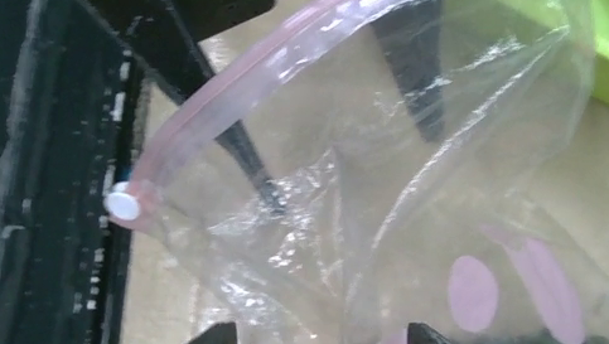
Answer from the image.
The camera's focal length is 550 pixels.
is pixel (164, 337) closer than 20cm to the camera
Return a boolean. false
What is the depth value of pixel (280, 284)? 29.2cm
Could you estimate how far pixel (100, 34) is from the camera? 34.7cm
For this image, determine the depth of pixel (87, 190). 32.2cm
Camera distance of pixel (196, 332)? 29.7cm
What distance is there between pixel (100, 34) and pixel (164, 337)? 18.8cm
